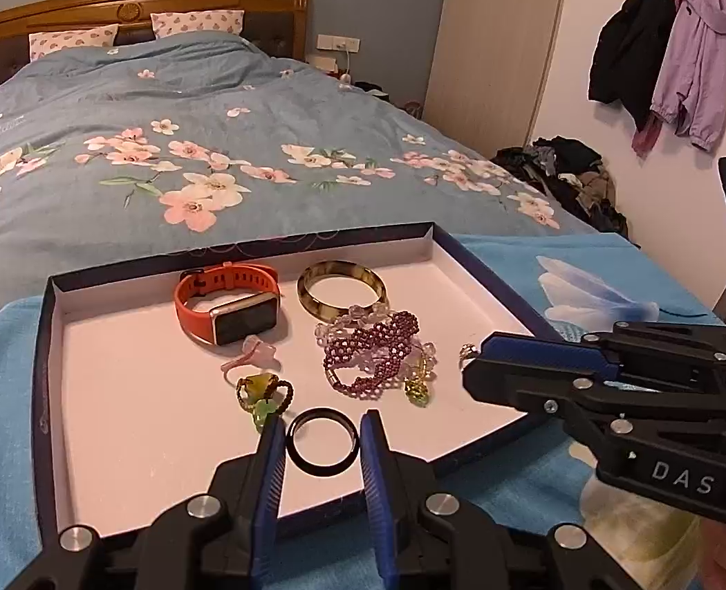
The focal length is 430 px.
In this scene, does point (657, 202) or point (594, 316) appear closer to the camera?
point (594, 316)

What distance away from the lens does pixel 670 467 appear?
0.086m

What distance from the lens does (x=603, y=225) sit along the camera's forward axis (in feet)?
4.688

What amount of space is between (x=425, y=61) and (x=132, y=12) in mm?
1737

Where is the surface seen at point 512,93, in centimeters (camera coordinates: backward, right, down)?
(-190.9, 78.0, -102.7)

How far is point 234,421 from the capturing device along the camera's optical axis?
0.656ft

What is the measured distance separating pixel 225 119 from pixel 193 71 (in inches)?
26.31

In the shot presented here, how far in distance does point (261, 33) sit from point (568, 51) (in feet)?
4.788

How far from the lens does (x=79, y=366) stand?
0.201m

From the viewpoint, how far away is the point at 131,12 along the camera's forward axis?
1464 mm

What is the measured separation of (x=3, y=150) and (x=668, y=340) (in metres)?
0.995

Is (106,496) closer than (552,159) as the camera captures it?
Yes

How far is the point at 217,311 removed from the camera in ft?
0.736

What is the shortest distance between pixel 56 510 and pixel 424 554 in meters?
0.148

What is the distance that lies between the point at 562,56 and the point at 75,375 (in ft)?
6.947

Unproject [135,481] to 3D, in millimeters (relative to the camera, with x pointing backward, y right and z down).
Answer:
(-160, -102, 84)

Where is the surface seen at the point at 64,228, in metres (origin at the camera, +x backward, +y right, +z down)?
(-0.386, -0.329, -0.079)

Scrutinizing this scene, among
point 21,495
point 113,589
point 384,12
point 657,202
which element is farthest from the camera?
point 384,12

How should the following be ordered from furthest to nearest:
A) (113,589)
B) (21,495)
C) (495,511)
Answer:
(495,511)
(21,495)
(113,589)

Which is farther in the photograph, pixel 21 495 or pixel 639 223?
pixel 639 223

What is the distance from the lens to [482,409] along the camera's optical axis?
23.8 centimetres

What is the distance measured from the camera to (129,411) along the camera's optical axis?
18.8cm

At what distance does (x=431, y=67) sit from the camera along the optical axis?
7.926 ft
